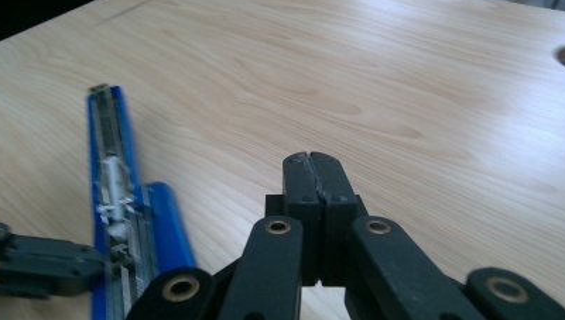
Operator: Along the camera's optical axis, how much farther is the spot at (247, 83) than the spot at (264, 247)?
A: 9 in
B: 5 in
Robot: A: 9 in
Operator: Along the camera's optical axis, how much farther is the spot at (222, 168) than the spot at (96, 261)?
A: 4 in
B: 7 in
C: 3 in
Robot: C: 3 in
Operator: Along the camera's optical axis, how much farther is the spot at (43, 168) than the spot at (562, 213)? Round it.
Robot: 2 in
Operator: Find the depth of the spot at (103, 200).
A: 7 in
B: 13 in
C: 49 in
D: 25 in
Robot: A: 7 in
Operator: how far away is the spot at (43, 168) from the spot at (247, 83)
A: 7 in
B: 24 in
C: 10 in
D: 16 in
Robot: A: 7 in
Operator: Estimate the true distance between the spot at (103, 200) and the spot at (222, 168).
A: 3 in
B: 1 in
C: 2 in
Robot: A: 3 in
